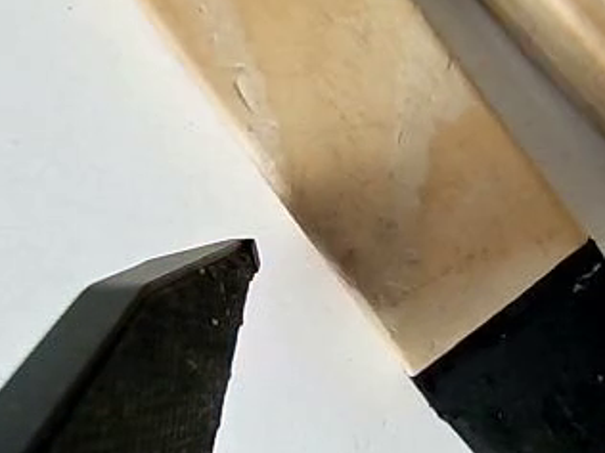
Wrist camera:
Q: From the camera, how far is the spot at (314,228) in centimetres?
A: 10.2
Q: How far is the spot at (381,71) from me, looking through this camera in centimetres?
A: 9.8
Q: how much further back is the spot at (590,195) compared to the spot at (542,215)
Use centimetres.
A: 2.2
